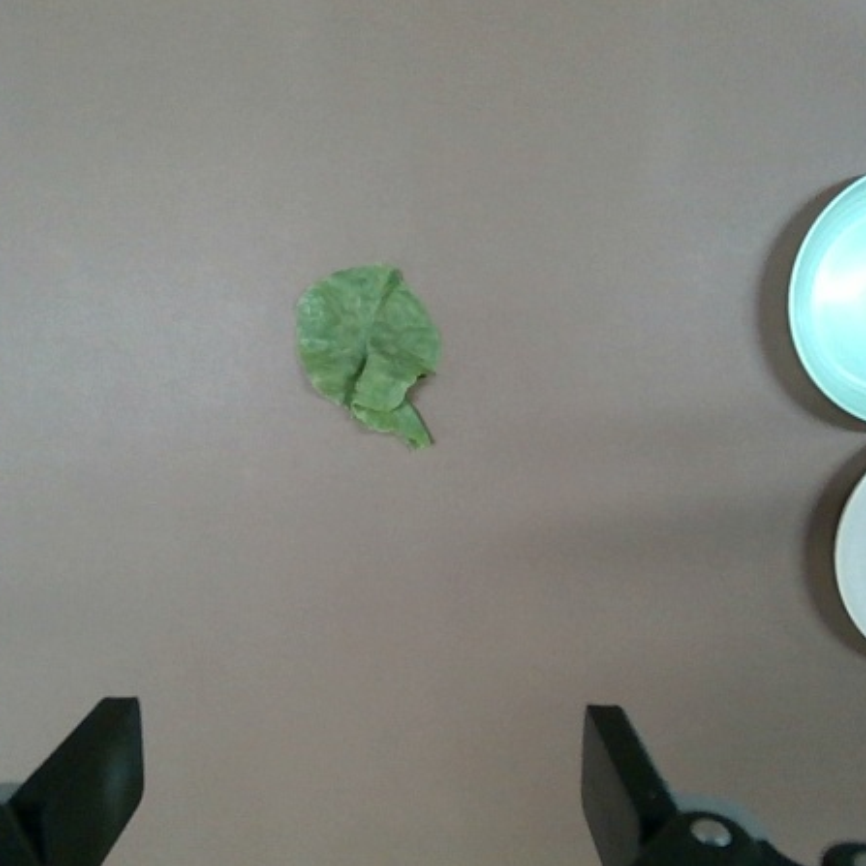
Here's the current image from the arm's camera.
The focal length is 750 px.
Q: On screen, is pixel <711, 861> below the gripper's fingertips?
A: Yes.
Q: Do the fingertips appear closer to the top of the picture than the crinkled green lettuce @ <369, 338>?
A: No.
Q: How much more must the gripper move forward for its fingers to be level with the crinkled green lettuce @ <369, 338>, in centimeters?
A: 42.8 centimeters.
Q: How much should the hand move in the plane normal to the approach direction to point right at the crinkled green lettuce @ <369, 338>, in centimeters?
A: Left 2.3 centimeters, up 11.8 centimeters.
